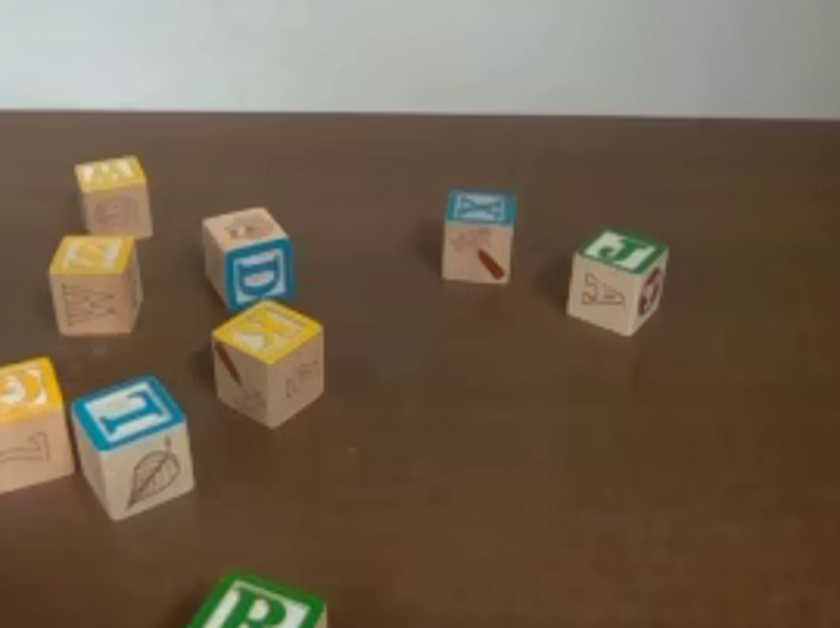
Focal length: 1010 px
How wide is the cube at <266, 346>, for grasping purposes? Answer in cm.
3.9
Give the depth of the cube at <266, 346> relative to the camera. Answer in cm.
36.4
